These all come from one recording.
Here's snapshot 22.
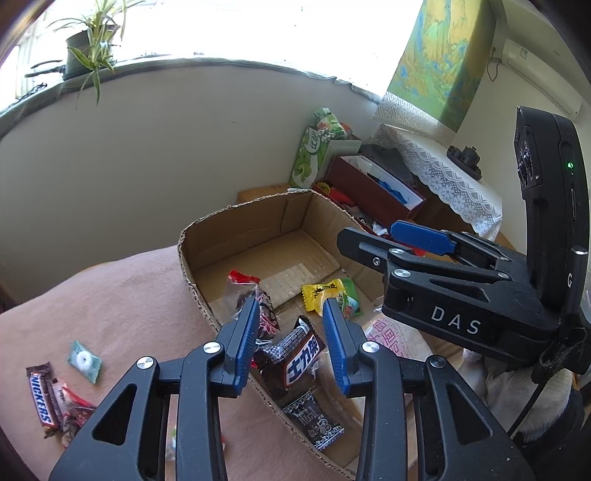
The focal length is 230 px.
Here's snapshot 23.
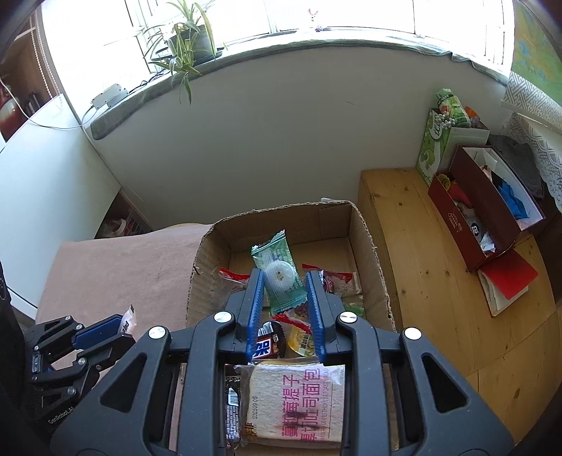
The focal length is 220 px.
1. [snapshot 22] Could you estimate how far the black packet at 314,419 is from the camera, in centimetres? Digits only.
13.9
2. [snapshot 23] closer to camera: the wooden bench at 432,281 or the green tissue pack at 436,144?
wooden bench
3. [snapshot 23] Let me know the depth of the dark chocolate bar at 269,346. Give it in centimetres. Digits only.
18.3
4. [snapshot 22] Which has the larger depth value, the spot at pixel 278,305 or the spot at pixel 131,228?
spot at pixel 131,228
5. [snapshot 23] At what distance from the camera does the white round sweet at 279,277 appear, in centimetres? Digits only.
12.3
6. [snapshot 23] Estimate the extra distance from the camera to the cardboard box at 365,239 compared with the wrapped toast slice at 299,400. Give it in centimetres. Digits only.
6.9
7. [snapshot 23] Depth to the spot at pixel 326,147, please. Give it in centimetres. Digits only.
63.3
